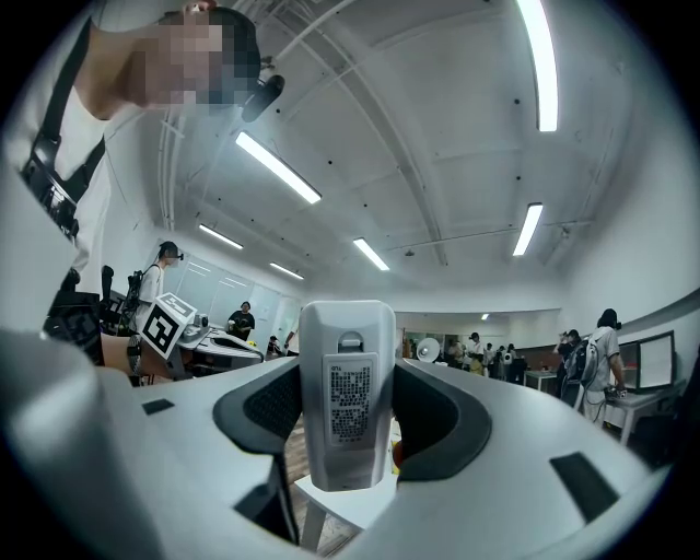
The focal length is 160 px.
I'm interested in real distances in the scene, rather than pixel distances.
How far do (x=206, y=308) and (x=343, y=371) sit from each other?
592.3cm

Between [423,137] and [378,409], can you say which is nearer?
[378,409]

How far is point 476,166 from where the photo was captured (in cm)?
160.9

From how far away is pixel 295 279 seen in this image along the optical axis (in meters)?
6.694

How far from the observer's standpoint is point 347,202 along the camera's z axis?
3.045 metres

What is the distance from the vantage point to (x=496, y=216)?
216.2 cm

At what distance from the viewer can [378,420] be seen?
0.248 feet

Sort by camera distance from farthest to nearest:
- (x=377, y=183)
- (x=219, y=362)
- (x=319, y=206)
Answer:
(x=319, y=206)
(x=377, y=183)
(x=219, y=362)

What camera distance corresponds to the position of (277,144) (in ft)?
6.728

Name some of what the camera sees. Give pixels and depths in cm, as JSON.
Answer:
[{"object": "remote control", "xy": [347, 416], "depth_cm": 7.7}]

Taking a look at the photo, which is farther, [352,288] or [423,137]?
[352,288]

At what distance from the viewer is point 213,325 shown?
4.193 metres

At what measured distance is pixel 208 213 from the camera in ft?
13.015

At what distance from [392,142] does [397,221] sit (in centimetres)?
163.9

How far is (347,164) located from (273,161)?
1.199 metres

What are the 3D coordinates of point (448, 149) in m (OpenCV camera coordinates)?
(1.249, -1.626, 1.549)

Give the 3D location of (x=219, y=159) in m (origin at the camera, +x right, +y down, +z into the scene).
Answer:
(-2.490, -2.343, 2.285)

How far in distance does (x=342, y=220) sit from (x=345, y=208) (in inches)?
15.29
